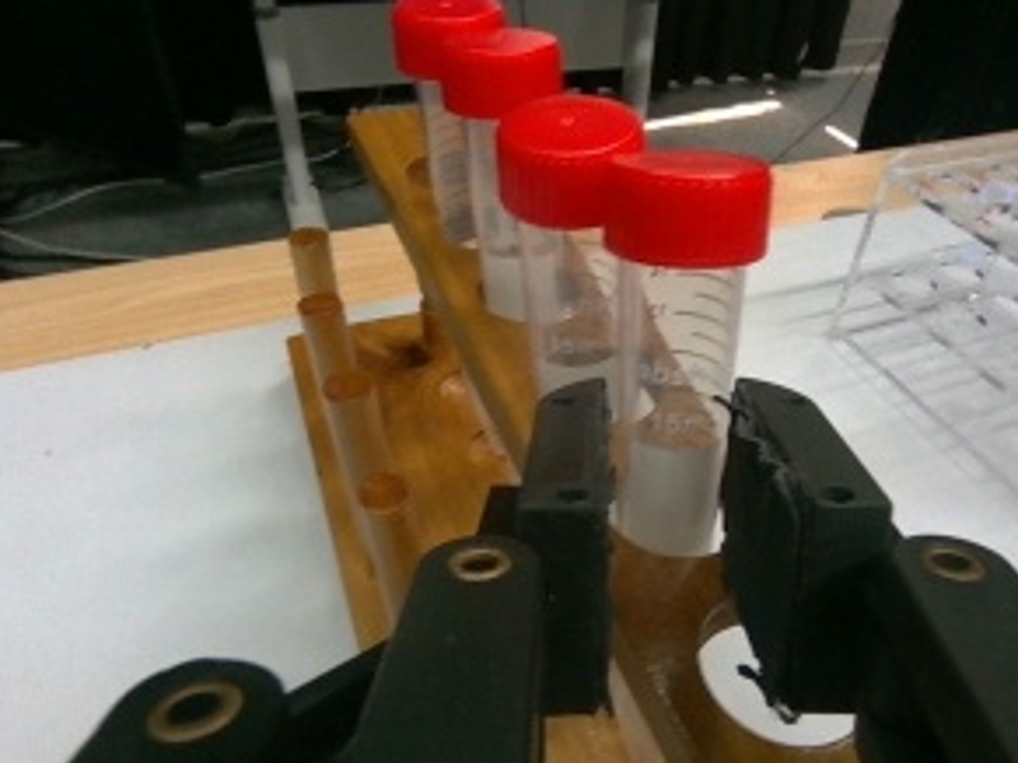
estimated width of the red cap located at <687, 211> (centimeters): 1.6
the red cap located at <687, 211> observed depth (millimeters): 78
